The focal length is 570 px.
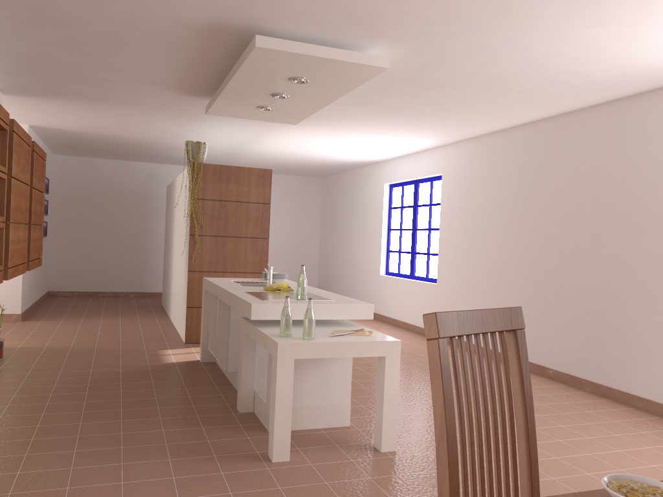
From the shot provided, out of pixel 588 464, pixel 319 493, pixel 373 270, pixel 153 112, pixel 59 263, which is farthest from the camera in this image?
pixel 59 263

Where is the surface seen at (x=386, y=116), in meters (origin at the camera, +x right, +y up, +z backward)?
(0.56, 1.34, -5.83)

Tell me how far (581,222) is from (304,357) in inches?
127

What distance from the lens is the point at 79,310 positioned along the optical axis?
850 centimetres

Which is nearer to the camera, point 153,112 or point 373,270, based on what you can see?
point 153,112

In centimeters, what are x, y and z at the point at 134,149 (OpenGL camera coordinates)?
(-306, 155, -895)

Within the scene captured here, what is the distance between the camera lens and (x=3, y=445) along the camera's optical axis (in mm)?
3145

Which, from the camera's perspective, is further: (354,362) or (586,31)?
(354,362)

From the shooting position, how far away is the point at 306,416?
3645 mm

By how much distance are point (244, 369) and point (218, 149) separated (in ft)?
17.3

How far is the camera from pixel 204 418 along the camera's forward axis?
3.77 m

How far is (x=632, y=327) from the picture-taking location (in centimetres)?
458

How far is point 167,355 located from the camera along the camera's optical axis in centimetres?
567

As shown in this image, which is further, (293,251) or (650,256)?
(293,251)

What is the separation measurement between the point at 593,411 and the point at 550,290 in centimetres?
139

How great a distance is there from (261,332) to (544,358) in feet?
10.7

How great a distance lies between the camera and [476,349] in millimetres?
1324

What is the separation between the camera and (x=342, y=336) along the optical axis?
3.39 metres

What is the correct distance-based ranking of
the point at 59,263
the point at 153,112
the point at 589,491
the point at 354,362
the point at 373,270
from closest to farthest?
the point at 589,491
the point at 354,362
the point at 153,112
the point at 373,270
the point at 59,263

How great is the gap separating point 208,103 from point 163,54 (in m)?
1.15

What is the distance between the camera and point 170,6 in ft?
10.7

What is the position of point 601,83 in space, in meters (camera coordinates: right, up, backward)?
(2.06, 1.26, -4.38)

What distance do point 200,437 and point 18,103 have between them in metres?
4.51
